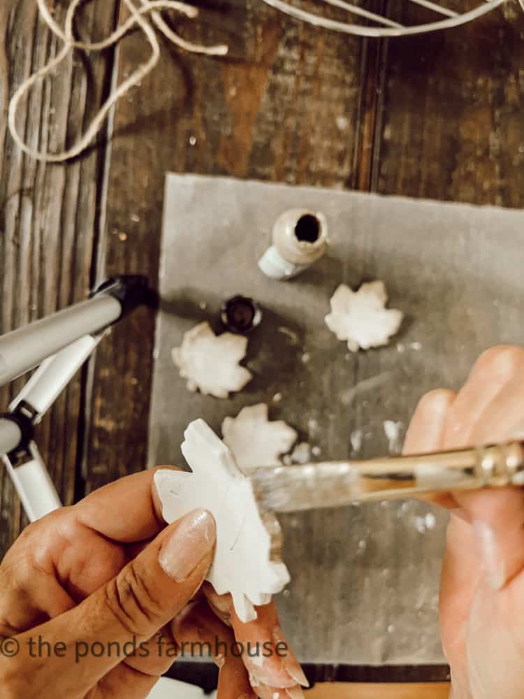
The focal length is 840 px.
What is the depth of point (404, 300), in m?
0.448
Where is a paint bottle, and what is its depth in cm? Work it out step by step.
Pixel: (295, 243)
Edge pixels: (269, 276), (319, 212)
Apparent size = √((319 − 269)² + (276 − 212)²) = 81 px
Actual size ≈ 3.8 cm
Depth = focal length × actual size / apparent size = 840 × 3.8 / 81 = 39.4 cm
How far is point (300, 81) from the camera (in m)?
0.444
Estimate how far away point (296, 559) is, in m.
0.438
